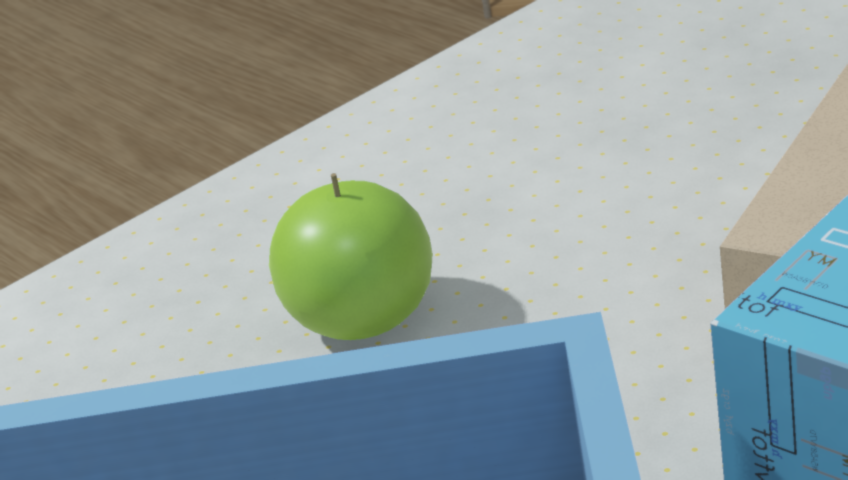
Okay, the spot at (x=371, y=130) versus the spot at (x=458, y=317): which one's closer to the camera? Return JSON. -> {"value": "spot at (x=458, y=317)"}
please estimate depth for the spot at (x=702, y=238)
Measure in mm. Return JSON. -> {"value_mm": 820}
How far from the camera would you say the spot at (x=389, y=246) is? Measure in mm. Return JSON. -> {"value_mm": 761}
which is nearer, the spot at (x=561, y=376) or the spot at (x=373, y=327)
Return JSON. -> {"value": "spot at (x=561, y=376)"}
what's the real distance the spot at (x=561, y=376) to the spot at (x=225, y=262)
Measure in mm. Return JSON. -> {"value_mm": 395}
